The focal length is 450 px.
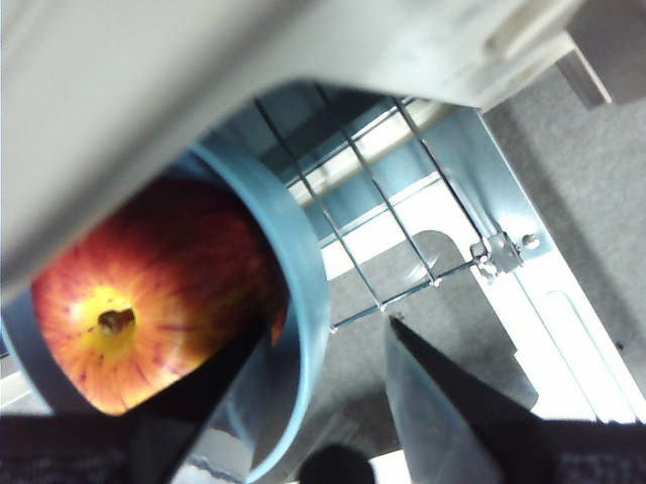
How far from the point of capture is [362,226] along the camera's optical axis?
0.683 feet

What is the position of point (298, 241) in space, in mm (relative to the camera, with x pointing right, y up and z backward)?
(-9, 0, -124)

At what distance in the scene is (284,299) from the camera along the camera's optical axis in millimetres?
133

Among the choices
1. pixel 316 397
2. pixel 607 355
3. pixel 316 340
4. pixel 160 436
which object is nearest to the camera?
pixel 160 436

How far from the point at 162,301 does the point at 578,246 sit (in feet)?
0.600

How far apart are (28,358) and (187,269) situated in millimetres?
87

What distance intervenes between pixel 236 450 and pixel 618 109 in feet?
0.645

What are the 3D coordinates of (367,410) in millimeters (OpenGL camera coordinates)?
(22, -102, -273)

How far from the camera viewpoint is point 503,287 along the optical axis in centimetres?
18.9

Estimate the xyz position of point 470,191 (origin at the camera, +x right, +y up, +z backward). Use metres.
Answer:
(0.057, 0.020, -0.185)

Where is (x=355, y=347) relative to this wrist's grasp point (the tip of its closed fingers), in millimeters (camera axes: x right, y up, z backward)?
(14, -37, -134)

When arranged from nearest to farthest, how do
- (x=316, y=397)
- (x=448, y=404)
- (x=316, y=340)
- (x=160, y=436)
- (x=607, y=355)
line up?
(x=160, y=436), (x=448, y=404), (x=316, y=340), (x=607, y=355), (x=316, y=397)

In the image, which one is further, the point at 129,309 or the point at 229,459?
the point at 129,309

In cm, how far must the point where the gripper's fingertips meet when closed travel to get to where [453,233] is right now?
8.3

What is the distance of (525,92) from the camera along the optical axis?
0.667 feet

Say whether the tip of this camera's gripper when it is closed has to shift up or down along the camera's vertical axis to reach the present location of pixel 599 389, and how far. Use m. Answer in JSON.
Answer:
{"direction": "down", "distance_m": 0.034}

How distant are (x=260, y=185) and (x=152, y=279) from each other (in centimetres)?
3.7

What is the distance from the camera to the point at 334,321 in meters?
0.269

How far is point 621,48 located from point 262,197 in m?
0.078

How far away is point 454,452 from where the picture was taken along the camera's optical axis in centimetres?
8.2

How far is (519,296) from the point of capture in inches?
7.39

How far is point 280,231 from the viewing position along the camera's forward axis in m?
0.113

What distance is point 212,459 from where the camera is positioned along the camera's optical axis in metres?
0.082

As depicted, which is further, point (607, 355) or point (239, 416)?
point (607, 355)

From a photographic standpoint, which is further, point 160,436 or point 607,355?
point 607,355

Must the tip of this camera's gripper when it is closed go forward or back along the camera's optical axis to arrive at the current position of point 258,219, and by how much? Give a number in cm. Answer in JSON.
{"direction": "back", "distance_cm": 2.5}

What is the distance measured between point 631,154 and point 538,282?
7.0 centimetres
